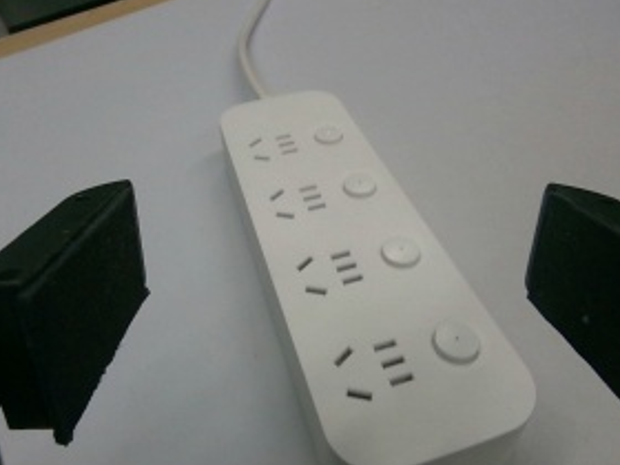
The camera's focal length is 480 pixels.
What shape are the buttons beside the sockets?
Round, like flat discs
How far is the strip at <375, 286> from where the picture was taken in inches?
7.0 inches.
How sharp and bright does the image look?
The image is a little soft and grainy, with dim, fairly even lighting.
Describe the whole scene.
A white power strip with a row of sockets and round buttons lies on a pale surface, with its cord running off toward the top. Dark gripper fingers are visible at the left and right edges. A tan edge crosses the top left corner.
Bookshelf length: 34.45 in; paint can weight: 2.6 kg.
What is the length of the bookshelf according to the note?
The bookshelf's length is given as 34.45 in.
